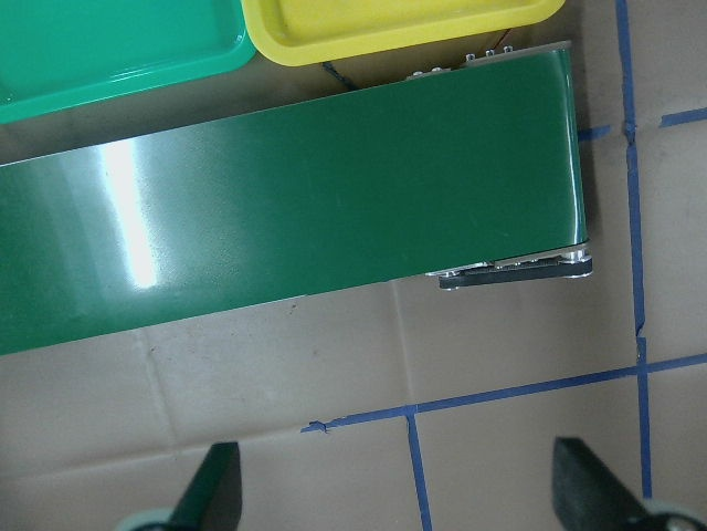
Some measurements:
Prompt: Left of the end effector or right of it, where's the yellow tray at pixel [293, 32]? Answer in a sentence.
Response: I'm going with left.

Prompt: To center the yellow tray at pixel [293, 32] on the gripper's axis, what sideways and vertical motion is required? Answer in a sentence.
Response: The alignment correction needed for the yellow tray at pixel [293, 32] in the end effector's frame is 6.6cm to the left and 23.1cm up.

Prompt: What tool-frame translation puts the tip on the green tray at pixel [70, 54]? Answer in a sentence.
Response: Move the gripper 25.9cm to the left, 21.3cm up and 29.8cm forward.

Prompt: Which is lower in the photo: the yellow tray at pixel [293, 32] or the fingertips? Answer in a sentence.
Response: The fingertips are lower in the photo.

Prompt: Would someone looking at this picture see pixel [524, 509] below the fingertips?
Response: Yes.

